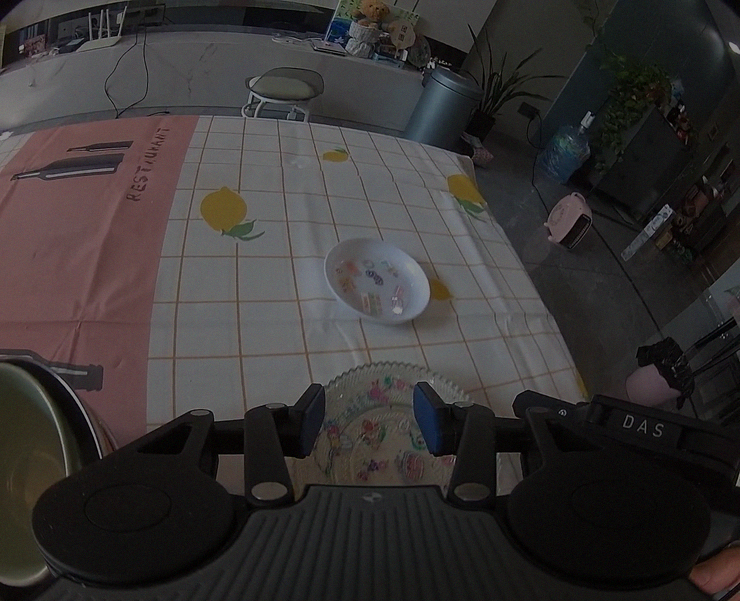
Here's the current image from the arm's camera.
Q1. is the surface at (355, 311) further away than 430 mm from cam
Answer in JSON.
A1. {"result": false}

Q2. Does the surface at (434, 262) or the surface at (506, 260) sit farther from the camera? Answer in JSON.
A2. {"result": "surface at (506, 260)"}

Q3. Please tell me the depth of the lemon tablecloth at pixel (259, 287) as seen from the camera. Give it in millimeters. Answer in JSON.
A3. {"result_mm": 262}

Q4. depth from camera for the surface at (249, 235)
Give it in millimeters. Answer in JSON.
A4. {"result_mm": 290}

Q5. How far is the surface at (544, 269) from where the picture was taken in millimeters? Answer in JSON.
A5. {"result_mm": 1207}

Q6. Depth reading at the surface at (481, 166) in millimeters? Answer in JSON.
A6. {"result_mm": 1542}

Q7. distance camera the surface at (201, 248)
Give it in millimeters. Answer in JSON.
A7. {"result_mm": 263}

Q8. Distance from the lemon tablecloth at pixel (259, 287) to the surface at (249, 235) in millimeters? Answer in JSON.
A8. {"result_mm": 59}

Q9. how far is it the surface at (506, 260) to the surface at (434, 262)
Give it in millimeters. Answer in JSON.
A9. {"result_mm": 118}

